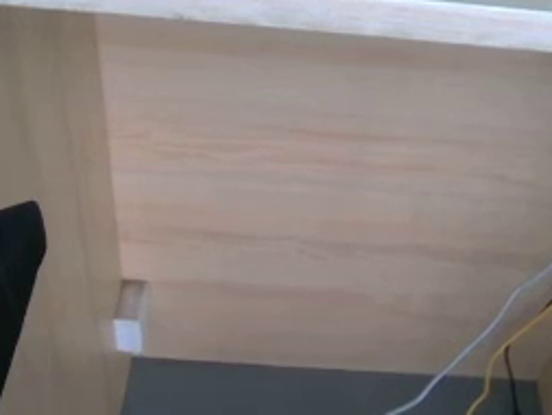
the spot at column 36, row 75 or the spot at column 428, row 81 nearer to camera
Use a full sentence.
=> For the spot at column 36, row 75 versus the spot at column 428, row 81, closer to the camera is the spot at column 36, row 75.
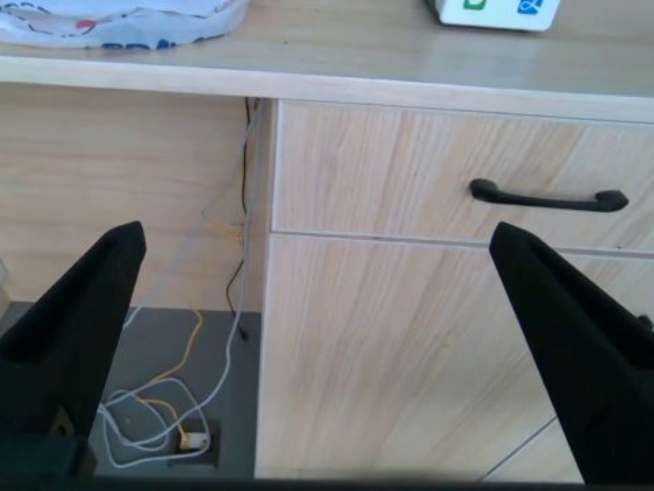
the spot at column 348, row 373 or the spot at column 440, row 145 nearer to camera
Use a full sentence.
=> For the spot at column 348, row 373 versus the spot at column 440, row 145, closer to the camera is the spot at column 440, row 145.
